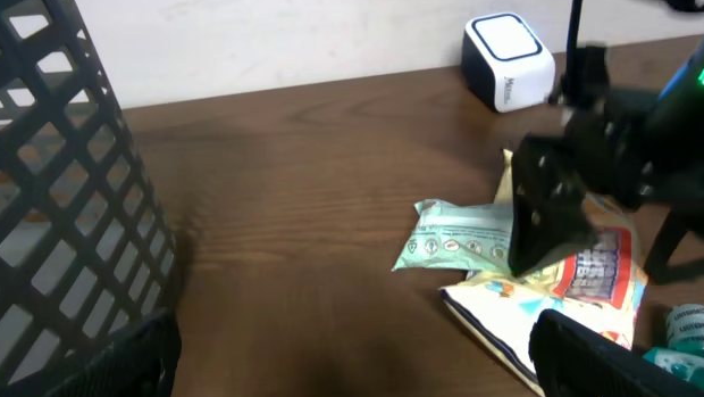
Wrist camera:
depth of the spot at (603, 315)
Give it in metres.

Roughly 0.241 metres.

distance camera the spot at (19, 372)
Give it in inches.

Roughly 6.3 inches.

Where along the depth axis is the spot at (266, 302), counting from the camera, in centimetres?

Roughly 31.7 centimetres.

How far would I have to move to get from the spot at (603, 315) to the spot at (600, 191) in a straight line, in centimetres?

Roughly 10.9 centimetres.

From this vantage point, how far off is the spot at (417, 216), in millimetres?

Roughly 372 millimetres.

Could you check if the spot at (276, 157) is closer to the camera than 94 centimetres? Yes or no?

Yes.

